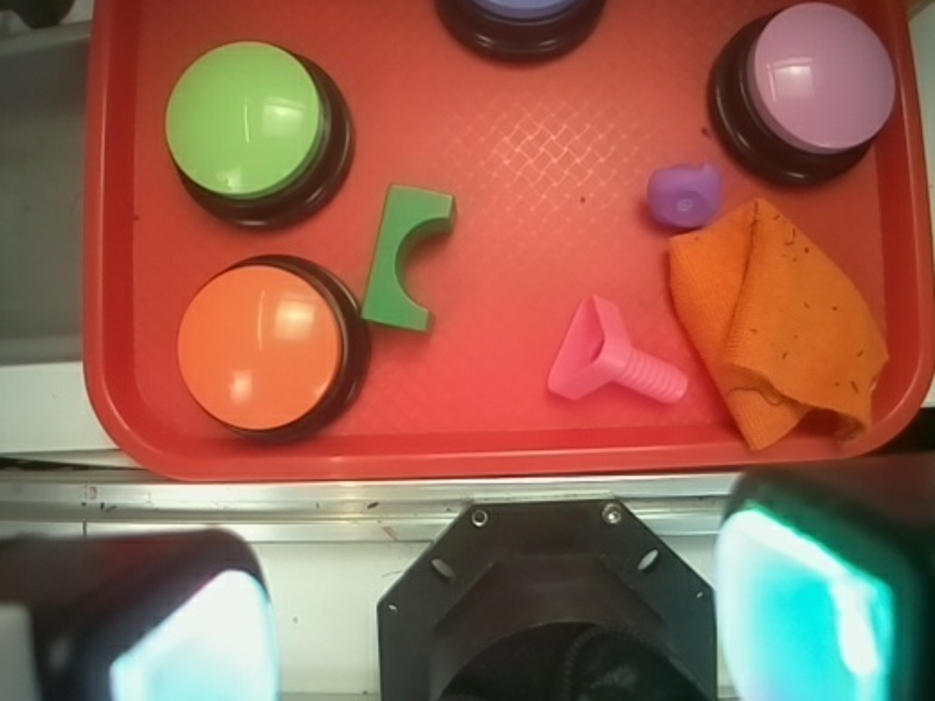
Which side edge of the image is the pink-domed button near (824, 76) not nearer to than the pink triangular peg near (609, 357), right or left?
Left
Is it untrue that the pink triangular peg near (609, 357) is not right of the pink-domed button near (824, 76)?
No
